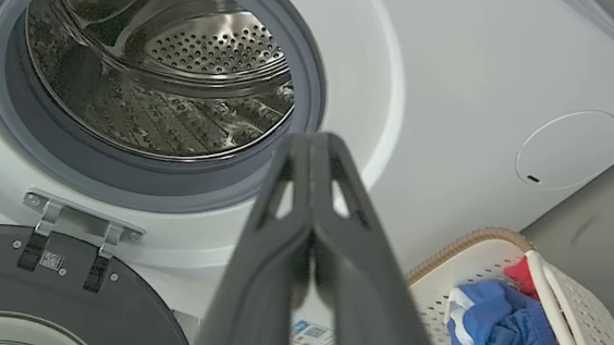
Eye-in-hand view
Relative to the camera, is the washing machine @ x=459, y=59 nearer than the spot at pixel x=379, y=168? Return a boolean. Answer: True
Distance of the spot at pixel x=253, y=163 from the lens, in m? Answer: 0.632 m.
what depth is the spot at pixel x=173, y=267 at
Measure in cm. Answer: 69.9 cm.
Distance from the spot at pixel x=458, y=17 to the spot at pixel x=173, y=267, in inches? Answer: 18.3 in.
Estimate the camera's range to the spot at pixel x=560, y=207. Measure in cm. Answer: 66.3 cm.
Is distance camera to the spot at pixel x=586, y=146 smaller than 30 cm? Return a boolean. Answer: False
